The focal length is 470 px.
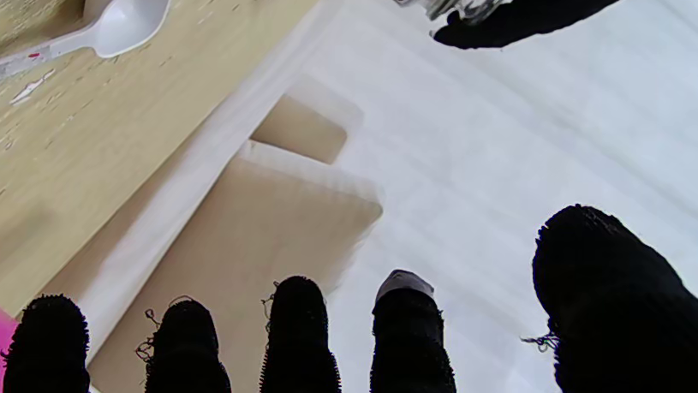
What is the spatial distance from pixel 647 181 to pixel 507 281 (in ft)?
1.117

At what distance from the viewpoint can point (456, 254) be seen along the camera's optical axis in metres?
0.681

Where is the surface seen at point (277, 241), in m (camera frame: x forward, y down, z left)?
(0.612, 0.057, 0.095)

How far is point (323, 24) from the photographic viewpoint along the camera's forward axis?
742 millimetres

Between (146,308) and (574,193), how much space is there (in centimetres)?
65.0

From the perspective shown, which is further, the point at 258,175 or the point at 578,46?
the point at 578,46

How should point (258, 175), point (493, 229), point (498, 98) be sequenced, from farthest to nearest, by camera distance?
point (498, 98) > point (493, 229) > point (258, 175)

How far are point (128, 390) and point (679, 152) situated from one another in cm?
94.8

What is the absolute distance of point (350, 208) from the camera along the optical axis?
0.653 metres

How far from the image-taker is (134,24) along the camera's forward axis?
0.215 m

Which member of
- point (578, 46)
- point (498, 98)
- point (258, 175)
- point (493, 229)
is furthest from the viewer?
point (578, 46)

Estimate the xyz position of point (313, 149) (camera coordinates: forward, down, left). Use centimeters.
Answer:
(66.5, -6.8, 5.3)

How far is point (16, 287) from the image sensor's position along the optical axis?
42.2 centimetres

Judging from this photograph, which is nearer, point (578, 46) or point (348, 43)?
point (348, 43)

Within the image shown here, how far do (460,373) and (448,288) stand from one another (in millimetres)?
105

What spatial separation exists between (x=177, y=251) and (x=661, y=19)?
103.9cm

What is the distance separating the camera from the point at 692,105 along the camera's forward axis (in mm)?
940

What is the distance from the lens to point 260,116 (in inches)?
25.93

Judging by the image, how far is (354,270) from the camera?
630 mm

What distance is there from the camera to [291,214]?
0.627m

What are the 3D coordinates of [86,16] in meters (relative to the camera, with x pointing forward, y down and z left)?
(0.196, -0.082, 0.120)

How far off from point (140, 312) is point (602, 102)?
819 mm

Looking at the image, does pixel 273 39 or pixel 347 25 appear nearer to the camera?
pixel 273 39
